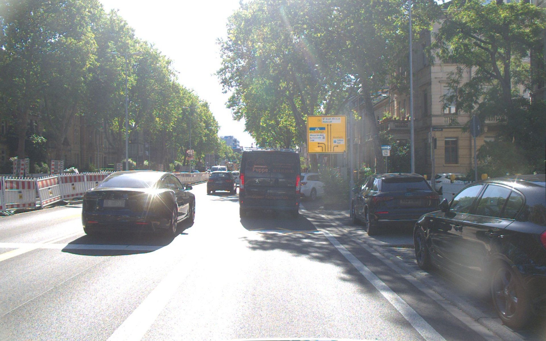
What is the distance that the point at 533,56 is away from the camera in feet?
76.3

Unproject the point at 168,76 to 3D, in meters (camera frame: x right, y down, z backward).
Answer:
(-18.66, -15.04, -78.83)

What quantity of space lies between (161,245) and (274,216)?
7.03m

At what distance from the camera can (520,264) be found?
14.1ft

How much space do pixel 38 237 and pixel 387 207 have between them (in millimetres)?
7756

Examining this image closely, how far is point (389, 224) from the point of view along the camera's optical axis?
10.7 metres

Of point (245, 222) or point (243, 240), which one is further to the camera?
point (245, 222)

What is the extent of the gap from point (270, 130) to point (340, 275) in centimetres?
7074

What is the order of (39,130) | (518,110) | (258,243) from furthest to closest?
(39,130), (518,110), (258,243)

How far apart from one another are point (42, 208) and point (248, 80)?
2739cm

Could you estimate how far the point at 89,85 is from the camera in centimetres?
4213

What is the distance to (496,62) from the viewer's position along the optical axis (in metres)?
21.4

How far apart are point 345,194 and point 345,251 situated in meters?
11.1

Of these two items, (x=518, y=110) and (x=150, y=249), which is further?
(x=518, y=110)

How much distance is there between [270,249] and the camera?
904cm

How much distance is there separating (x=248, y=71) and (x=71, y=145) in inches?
1763

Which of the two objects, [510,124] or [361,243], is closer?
[361,243]

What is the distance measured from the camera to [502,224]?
187 inches

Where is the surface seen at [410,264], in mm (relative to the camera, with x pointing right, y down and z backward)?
(2154, 1486, -7429)

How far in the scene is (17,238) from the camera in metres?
9.73

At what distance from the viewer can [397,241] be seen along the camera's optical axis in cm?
972

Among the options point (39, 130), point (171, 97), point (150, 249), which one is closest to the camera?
point (150, 249)

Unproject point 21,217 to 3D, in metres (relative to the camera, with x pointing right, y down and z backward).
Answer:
(-7.49, 1.38, -13.43)
